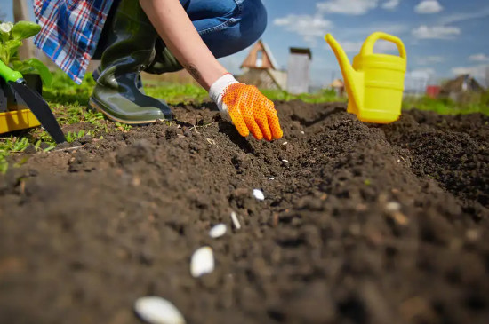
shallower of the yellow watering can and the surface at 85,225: the surface at 85,225
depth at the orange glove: 0.831 metres
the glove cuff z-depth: 0.879 metres
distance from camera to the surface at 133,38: 1.018 metres
